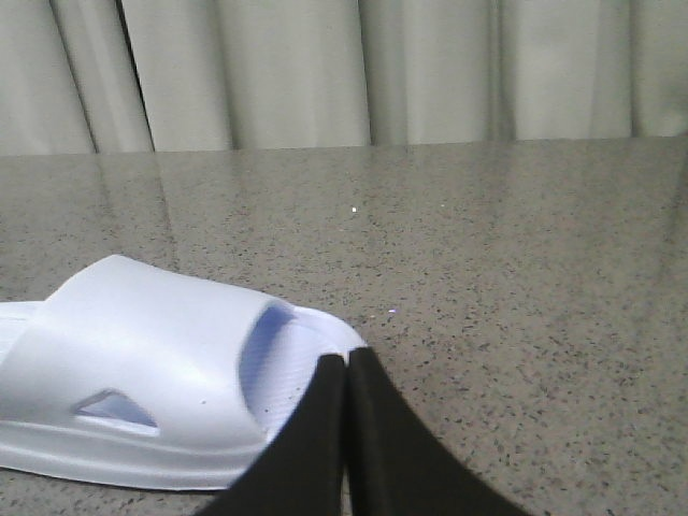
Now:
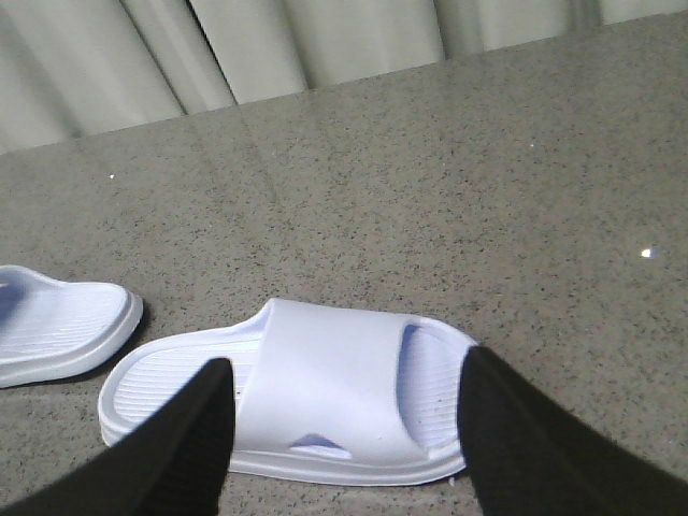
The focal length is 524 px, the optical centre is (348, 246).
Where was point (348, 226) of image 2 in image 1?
[239, 245]
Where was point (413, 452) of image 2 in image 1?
[245, 426]
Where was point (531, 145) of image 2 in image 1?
[442, 205]
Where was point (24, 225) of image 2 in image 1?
out of view
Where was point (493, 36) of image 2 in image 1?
[418, 134]
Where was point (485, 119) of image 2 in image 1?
[401, 185]
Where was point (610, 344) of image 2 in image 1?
[507, 361]
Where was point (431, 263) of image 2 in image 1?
[322, 281]
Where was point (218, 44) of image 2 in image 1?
[149, 86]
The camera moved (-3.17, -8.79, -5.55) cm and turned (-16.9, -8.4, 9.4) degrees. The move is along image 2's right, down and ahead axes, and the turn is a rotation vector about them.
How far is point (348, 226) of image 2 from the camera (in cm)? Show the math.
In image 1: (239, 245)
Lens distortion: small
With the camera's turn undone = (239, 245) rotated by (16.9, 8.4, -9.4) degrees = (303, 100)
Shift in y = 100 - 226 = -126 px
Pixels from centre = 100 - 246 = -146 px
Depth = (focal length * move down - pixels from centre * move ahead) / shift = (524 * (-8.79) - (-146) * (-5.55)) / (-126) = (-4605.96 - 810.3) / (-126) = -5416.26 / (-126) = 43.0 cm
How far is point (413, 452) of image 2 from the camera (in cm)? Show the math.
In image 1: (245, 426)
Lens distortion: small
With the camera's turn undone = (245, 426) rotated by (16.9, 8.4, -9.4) degrees = (343, 271)
Shift in y = 271 - 452 = -181 px
Pixels from centre = 271 - 246 = 25 px
Depth = (focal length * move down - pixels from centre * move ahead) / shift = (524 * (-8.79) - 25 * (-5.55)) / (-181) = (-4605.96 - (-138.75)) / (-181) = -4467.21 / (-181) = 24.7 cm
